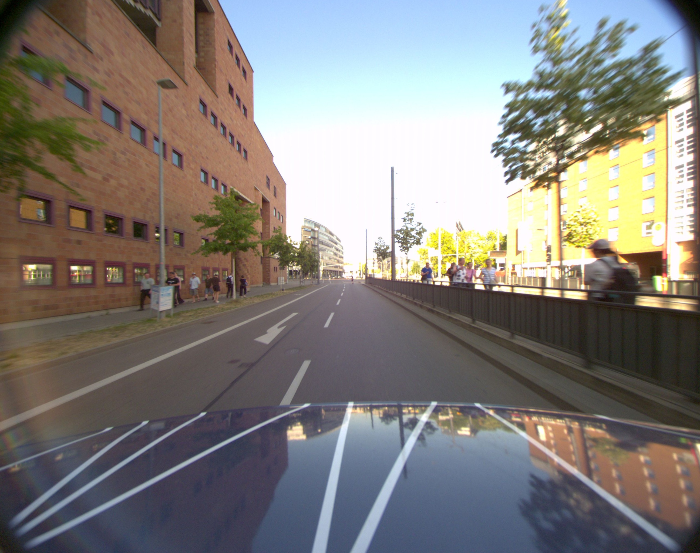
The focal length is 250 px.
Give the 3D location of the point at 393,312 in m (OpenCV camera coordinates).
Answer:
(1.77, 1.42, 10.43)

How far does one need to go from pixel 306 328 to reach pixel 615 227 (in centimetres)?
4526

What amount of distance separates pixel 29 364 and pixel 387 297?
45.6ft

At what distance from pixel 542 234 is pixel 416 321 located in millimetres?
50785

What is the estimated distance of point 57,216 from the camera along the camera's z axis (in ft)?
26.5

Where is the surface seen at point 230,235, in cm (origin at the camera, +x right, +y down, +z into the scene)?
(-642, -233, 1302)

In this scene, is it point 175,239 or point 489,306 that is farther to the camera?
point 175,239

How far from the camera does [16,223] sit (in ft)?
23.4

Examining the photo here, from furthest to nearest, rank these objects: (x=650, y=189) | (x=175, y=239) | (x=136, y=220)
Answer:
(x=650, y=189), (x=175, y=239), (x=136, y=220)

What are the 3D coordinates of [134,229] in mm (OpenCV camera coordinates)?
(-10902, -2511, 12355)

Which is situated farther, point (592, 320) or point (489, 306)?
point (489, 306)

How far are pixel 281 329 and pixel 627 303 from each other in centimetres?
775

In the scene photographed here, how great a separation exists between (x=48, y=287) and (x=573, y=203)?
2208 inches

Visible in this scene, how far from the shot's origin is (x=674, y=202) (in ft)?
88.3

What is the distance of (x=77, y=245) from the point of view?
864 cm

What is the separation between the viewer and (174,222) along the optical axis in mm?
13249

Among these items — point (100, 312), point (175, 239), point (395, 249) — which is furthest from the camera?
point (395, 249)

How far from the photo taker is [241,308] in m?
13.2

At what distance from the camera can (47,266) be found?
7828 millimetres

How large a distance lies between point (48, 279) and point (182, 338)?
16.3 feet

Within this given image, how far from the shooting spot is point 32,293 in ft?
24.4

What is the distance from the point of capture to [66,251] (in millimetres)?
8332

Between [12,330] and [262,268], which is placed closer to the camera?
[12,330]
